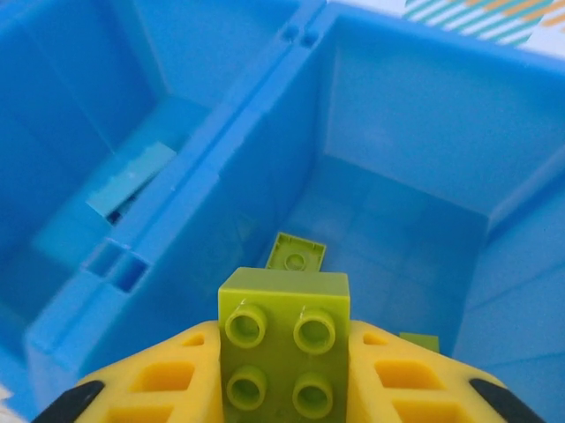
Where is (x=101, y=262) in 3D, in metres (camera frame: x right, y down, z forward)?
(-0.059, 0.017, 0.115)

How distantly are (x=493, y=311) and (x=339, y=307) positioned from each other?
13.5 cm

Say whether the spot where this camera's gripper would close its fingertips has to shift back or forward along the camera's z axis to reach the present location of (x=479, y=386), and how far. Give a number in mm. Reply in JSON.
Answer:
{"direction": "back", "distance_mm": 33}

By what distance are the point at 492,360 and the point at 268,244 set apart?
0.133m

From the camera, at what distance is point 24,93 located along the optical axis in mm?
201

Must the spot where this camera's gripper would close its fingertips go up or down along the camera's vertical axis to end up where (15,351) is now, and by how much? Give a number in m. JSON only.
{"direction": "down", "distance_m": 0.029}

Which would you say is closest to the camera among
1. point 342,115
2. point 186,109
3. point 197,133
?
point 197,133

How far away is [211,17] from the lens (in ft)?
0.714

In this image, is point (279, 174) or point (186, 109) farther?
point (186, 109)

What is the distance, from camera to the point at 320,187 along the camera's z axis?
0.837ft

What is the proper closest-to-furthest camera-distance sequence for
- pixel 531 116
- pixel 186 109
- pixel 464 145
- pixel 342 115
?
pixel 531 116 → pixel 464 145 → pixel 342 115 → pixel 186 109

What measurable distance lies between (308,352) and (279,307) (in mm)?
12

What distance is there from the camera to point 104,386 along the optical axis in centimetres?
6.1

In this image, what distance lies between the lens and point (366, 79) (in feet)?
0.650

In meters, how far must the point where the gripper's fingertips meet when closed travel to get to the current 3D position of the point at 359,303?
0.132

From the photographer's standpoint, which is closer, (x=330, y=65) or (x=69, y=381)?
(x=69, y=381)

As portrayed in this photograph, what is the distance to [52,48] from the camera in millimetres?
206

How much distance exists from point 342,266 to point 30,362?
0.168 meters

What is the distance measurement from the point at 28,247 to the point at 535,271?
30.0 centimetres

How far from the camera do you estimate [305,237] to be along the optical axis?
23.7 cm

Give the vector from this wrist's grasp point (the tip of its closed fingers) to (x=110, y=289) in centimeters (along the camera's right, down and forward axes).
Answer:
(-5.5, -1.0, 1.8)

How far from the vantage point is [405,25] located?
0.171 meters

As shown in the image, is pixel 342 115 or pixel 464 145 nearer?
pixel 464 145

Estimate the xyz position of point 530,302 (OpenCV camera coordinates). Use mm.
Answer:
(107, 38, 146)

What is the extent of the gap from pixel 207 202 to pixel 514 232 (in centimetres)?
17.1

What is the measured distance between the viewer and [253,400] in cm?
8.3

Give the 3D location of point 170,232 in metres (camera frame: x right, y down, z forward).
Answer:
(-0.037, 0.007, 0.120)
